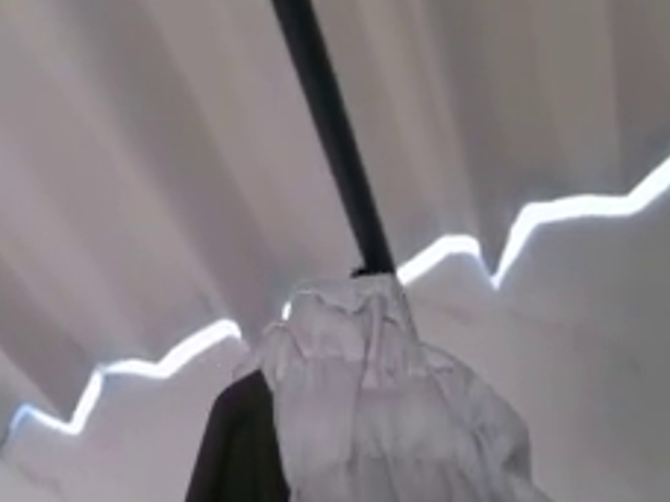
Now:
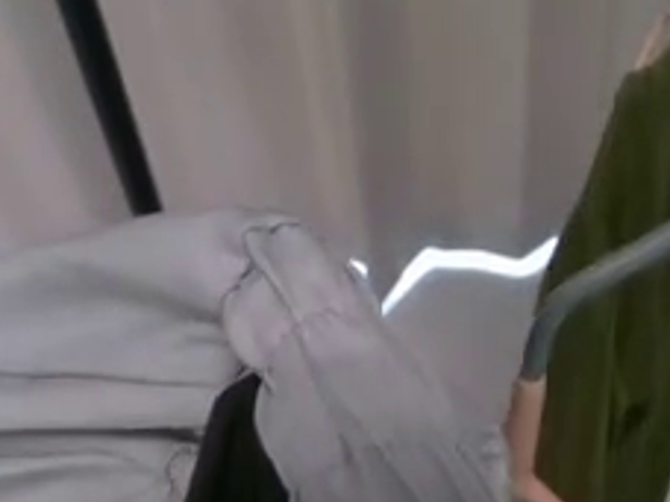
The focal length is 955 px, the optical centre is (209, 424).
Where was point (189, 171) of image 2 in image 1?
[276, 180]
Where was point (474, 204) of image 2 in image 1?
[576, 148]
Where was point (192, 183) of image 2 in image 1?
[286, 194]
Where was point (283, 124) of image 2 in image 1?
[368, 115]
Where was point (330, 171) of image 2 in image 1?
[421, 151]
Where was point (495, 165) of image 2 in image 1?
[586, 106]
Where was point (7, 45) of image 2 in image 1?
[95, 97]
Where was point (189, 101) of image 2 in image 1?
[273, 113]
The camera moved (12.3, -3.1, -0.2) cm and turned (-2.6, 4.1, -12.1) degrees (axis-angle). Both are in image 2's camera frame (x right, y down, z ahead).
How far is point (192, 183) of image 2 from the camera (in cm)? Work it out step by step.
Match in image 1: (286, 194)
Lens distortion: small
Without the rotation = (286, 194) rotated by (2.6, -4.1, 12.1) degrees = (270, 163)
Parallax in x = 270 - 192 = 78 px
Pixels from centre = 270 - 209 = 61 px
Depth = (focal length * move right - pixels from centre * move ahead) / parallax = (955 * 12.3 - 61 * (-0.2)) / 78 = (11746.5 - (-12.2)) / 78 = 11758.7 / 78 = 150.8 cm
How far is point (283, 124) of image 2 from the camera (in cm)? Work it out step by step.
Match in image 1: (368, 115)
Lens distortion: small
Without the rotation = (368, 115) rotated by (2.6, -4.1, 12.1) degrees = (367, 104)
Parallax in x = 367 - 283 = 84 px
Pixels from centre = 367 - 209 = 158 px
Depth = (focal length * move right - pixels from centre * move ahead) / parallax = (955 * 12.3 - 158 * (-0.2)) / 84 = (11746.5 - (-31.6)) / 84 = 11778.1 / 84 = 140.2 cm
